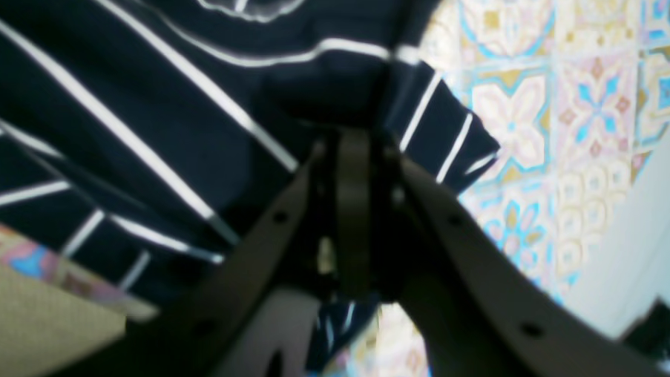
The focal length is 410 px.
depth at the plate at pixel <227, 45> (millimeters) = No plate visible.
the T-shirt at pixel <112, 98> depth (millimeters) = 168
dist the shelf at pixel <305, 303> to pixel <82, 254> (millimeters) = Can't see any shelf.
